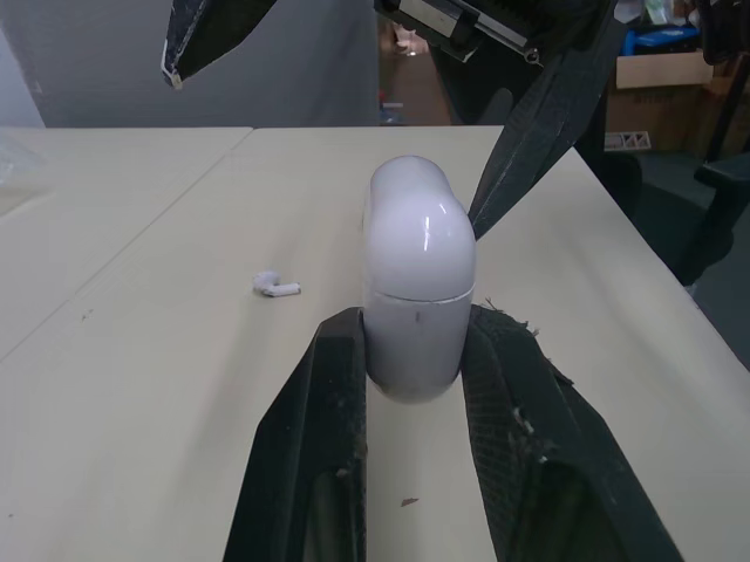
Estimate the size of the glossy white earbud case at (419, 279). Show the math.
Physical size ≈ 4.9 cm
Edges: (416, 402), (422, 159)
Size in pixels = sqrt((422 - 416)^2 + (402 - 159)^2) = 243 px
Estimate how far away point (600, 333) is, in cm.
24.5
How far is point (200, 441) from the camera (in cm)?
19.6
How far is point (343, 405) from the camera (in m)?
0.066
